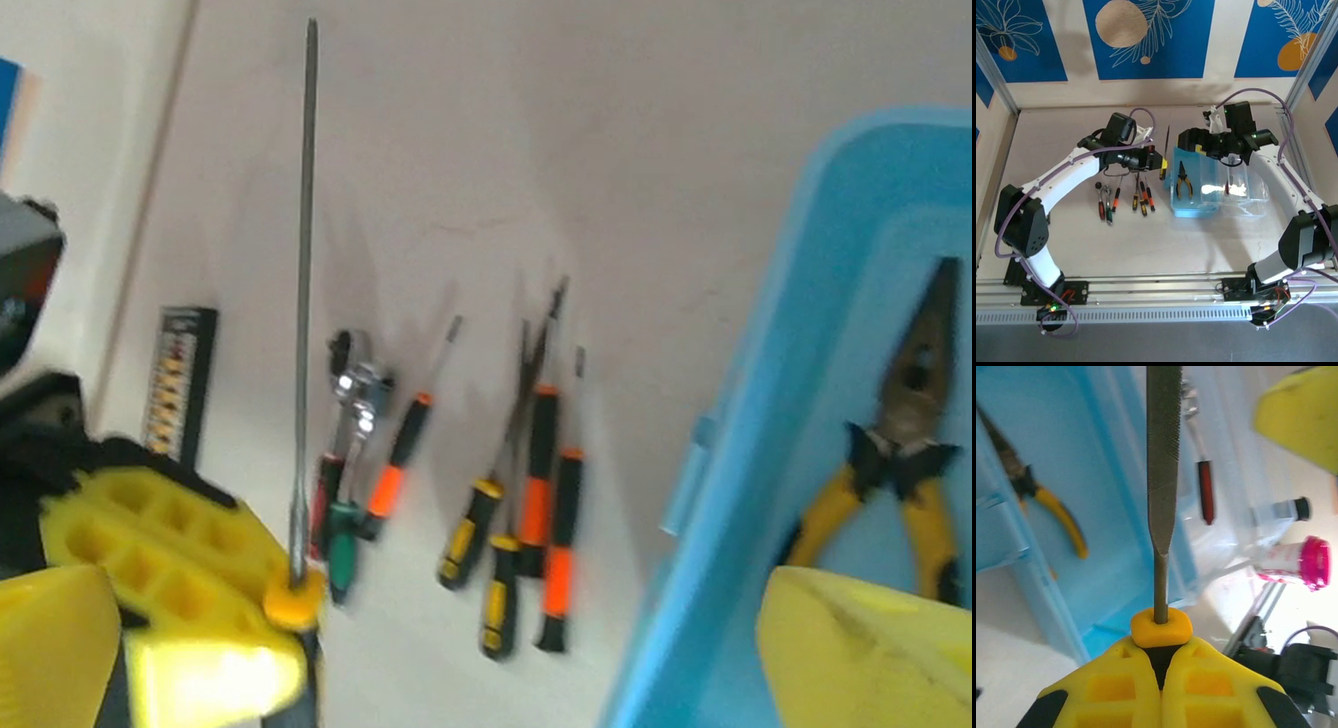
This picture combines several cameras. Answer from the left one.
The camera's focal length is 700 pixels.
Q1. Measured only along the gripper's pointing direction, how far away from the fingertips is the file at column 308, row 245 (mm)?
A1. 426mm

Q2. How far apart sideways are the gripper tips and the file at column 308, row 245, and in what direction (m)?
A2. 0.094m left

